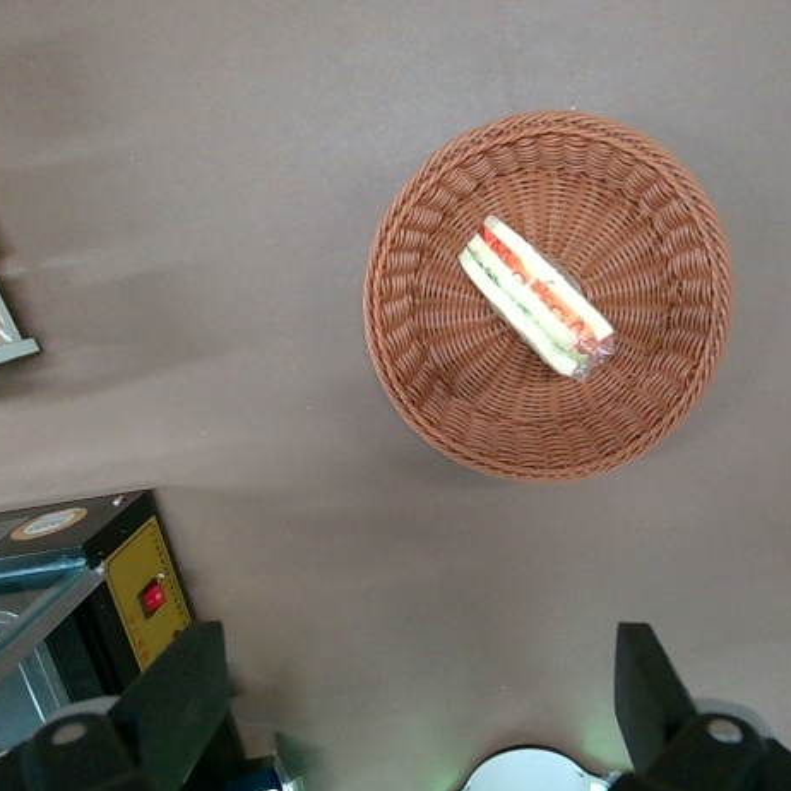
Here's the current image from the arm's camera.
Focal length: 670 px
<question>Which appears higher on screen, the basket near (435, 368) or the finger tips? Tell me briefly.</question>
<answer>In the picture, the basket near (435, 368) appears higher than the finger tips.</answer>
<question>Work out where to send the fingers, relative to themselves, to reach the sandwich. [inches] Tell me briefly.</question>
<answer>About 2.3 in right, 3.4 in up and 13.5 in forward.</answer>
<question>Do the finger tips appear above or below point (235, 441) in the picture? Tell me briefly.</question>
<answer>The finger tips appear below point (235, 441) in the picture.</answer>
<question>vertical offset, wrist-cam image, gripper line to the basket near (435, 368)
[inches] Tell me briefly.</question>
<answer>I'd say 1.0 in up.</answer>
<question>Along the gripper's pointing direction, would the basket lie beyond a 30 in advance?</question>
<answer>No.</answer>
